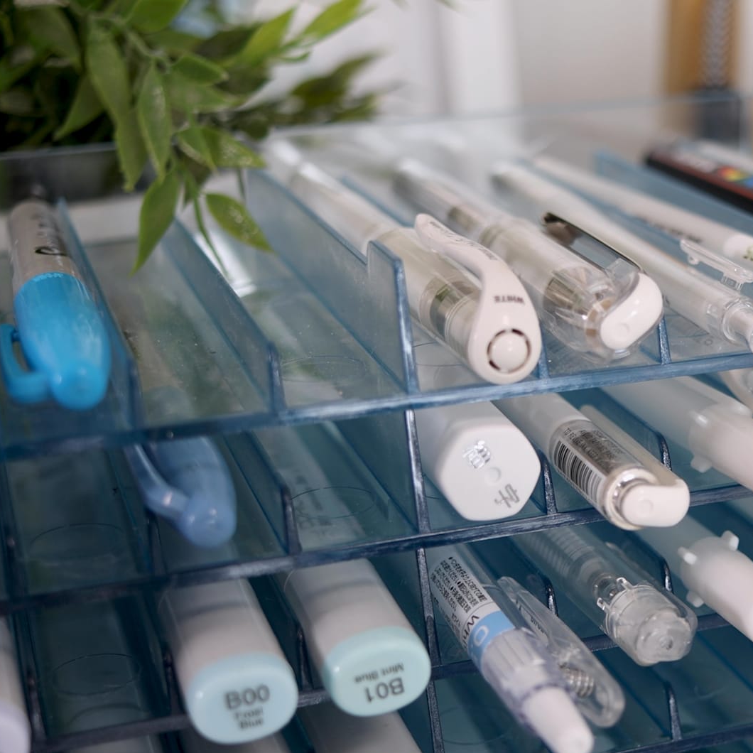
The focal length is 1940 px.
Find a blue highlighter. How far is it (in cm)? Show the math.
Pixel: (52, 320)
Opposite edges: (30, 199), (66, 407)
Apparent span = sqrt((66 - 30)**2 + (407 - 199)**2) = 211 px
Actual span ~ 4.2 cm
Distance = focal length * actual span / apparent span = 1940 * 4.2 / 211 = 38.6 cm
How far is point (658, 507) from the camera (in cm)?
37.4
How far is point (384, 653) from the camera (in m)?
0.373
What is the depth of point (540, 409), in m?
0.414
